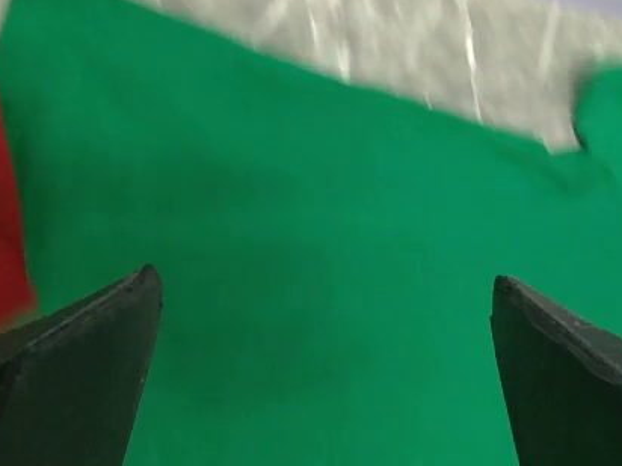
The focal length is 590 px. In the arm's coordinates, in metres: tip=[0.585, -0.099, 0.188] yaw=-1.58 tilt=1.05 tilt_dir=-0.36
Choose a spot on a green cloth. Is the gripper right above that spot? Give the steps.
Green cloth: at (328, 223)
Spot straight below the gripper: (165, 271)
Offset right in the picture ≈ 0.091 m
Offset up in the picture ≈ 0.027 m
Picture right, in the arm's axes = (cos(yaw), sin(yaw)) = (cos(-1.58), sin(-1.58)) = (-0.009, -1.000)
Picture up, in the arm's axes = (-sin(yaw), cos(yaw)) = (1.000, -0.009)
Move = offset right × picture right + offset up × picture up = 0.091 × (-0.009, -1.000) + 0.027 × (1.000, -0.009) = (0.026, -0.091) m
New position = tip + move = (0.585, -0.099) + (0.026, -0.091) = (0.611, -0.190) m
Distance to move = √(0.026² + (-0.091)²) = 0.095 m
Lined up (within 0.02 m)? 0.095 ≥ 0.02, so no
